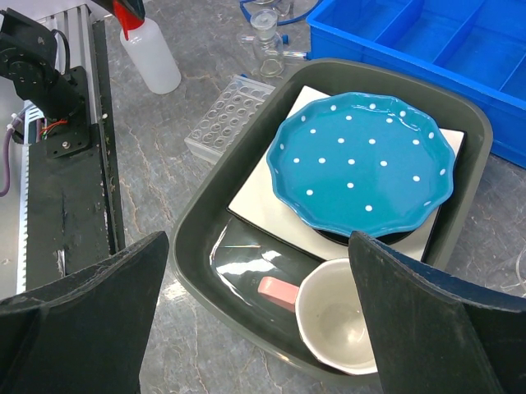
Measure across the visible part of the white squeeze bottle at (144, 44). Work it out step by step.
Actual span ~ 5.7 cm
Endpoints: (128, 53), (163, 36)
Apparent span = sqrt((163 - 128)**2 + (53 - 36)**2) = 39 px
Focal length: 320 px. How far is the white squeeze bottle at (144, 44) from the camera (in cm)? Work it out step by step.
Distance = focal length * actual span / apparent span = 320 * 5.7 / 39 = 46.8 cm
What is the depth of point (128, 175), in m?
0.469
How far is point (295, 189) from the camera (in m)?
0.356
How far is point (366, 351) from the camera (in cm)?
29.5
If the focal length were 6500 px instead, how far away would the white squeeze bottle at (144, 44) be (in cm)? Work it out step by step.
Distance = focal length * actual span / apparent span = 6500 * 5.7 / 39 = 950.0 cm
